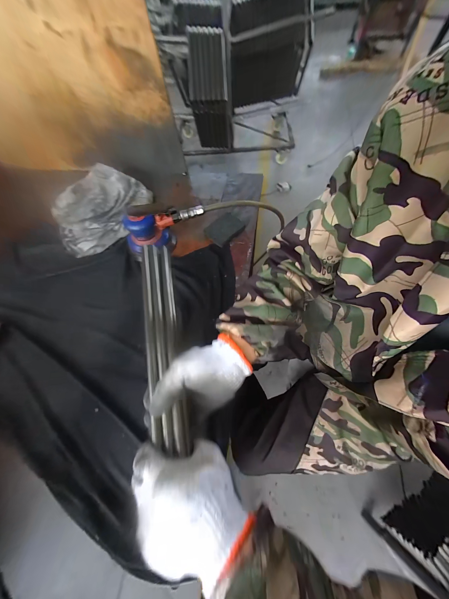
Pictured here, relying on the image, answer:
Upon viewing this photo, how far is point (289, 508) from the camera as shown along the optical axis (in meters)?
0.75

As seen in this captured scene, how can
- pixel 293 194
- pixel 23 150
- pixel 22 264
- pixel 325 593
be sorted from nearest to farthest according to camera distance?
pixel 325 593 < pixel 22 264 < pixel 23 150 < pixel 293 194

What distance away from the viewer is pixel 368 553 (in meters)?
0.65

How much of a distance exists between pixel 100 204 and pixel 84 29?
0.30 metres

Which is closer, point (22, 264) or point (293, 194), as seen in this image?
point (22, 264)

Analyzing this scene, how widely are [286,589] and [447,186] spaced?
1.110ft

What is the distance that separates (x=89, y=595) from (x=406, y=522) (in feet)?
2.79

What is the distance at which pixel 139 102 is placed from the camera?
45.4 centimetres

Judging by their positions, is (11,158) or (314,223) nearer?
(314,223)

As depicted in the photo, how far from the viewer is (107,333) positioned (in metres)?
0.41

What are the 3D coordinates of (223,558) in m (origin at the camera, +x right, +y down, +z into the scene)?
(-0.001, 0.227, 0.171)

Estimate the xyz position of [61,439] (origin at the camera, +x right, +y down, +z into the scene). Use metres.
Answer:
(-0.274, 0.236, 0.329)

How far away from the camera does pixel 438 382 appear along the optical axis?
0.555ft

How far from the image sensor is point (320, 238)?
0.25 m

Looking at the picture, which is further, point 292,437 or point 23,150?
point 23,150

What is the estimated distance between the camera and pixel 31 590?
10.28 inches

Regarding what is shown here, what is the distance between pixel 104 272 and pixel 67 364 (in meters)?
0.21

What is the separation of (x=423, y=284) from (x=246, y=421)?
0.46m

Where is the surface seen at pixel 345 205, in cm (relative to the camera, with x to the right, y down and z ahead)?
(14.0, -10.9, 22.7)

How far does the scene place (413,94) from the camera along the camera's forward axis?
14.8 centimetres

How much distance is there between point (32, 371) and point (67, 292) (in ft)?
0.57

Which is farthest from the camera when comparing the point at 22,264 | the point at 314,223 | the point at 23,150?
the point at 23,150

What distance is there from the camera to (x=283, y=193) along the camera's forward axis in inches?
59.92
